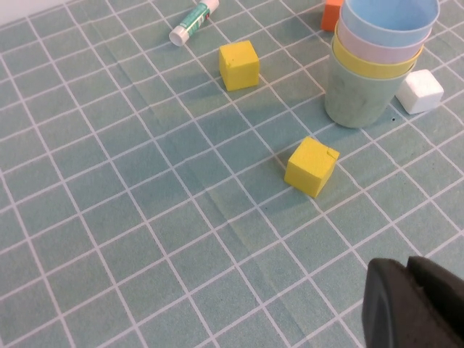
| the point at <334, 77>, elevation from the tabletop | 6.7 centimetres |
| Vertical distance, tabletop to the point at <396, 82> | 7.8 centimetres |
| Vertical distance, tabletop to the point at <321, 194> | 0.0 centimetres |
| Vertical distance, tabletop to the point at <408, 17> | 11.6 centimetres |
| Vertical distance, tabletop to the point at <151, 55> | 0.0 centimetres |
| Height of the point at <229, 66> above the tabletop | 3.6 centimetres |
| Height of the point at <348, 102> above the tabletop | 5.3 centimetres |
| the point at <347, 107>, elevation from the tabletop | 4.4 centimetres |
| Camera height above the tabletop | 36.5 centimetres |
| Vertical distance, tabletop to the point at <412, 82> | 2.6 centimetres |
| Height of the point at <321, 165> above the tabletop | 3.5 centimetres |
